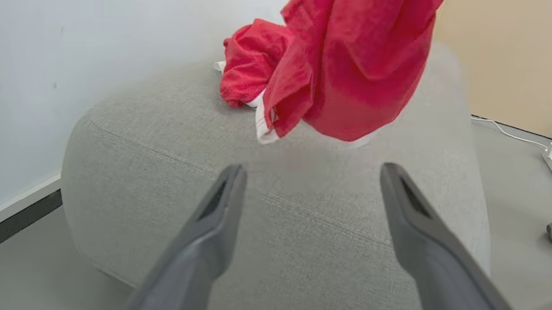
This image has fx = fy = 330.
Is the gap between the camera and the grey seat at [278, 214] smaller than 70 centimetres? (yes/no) yes
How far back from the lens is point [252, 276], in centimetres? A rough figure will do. 37 centimetres
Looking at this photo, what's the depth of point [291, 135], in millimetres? 411 millimetres
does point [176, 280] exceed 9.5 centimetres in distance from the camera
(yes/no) no
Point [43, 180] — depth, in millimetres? 679 millimetres
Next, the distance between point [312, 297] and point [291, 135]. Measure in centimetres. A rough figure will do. 19 centimetres
